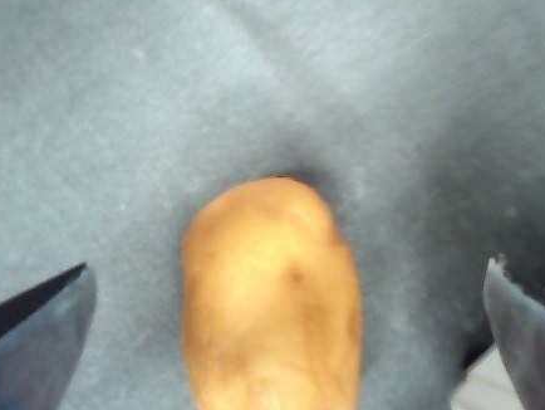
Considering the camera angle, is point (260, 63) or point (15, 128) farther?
point (260, 63)

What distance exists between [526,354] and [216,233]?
99 mm

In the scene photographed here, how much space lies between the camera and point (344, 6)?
24.3 centimetres

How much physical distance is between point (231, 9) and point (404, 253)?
0.126 m

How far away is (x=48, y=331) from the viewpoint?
4.29 inches

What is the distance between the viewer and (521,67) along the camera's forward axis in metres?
0.265

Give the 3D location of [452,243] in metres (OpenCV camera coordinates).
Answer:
(0.080, 0.017, 0.250)

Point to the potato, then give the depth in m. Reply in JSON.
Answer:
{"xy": [271, 327], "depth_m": 0.165}

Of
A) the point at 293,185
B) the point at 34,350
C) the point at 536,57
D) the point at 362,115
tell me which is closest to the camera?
the point at 34,350

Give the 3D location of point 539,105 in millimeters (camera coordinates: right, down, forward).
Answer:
(129, -48, 266)

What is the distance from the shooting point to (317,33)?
9.43 inches

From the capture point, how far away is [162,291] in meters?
0.219

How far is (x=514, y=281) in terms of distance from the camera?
12.1 cm

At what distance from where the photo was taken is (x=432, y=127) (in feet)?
0.823

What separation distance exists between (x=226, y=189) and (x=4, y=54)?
0.094 m

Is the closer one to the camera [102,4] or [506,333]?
[506,333]

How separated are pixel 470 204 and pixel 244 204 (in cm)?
12.0

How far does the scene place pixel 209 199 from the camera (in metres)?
0.224
